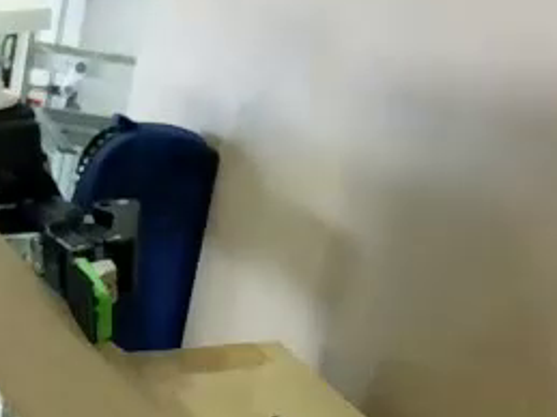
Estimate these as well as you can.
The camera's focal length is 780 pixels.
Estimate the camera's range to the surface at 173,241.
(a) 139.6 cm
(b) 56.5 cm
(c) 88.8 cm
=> b
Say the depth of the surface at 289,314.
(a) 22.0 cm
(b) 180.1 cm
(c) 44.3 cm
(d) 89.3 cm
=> c
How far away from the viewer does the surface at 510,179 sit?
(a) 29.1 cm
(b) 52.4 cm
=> a
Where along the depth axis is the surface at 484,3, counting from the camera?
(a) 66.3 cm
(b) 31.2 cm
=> b
